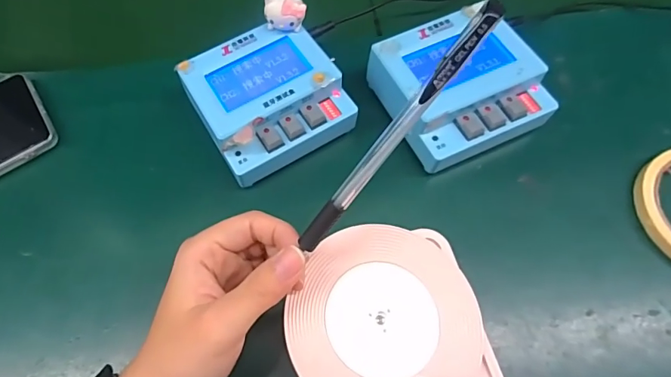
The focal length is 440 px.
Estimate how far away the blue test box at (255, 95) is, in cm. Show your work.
Edges: (206, 129), (332, 59)
Actual size ≈ 10.9 cm
Size in the image = sqrt((332 - 206)^2 + (129 - 59)^2) = 144 px
Distance = focal length * actual size / size in the image = 440 * 10.9 / 144 = 33.3 cm
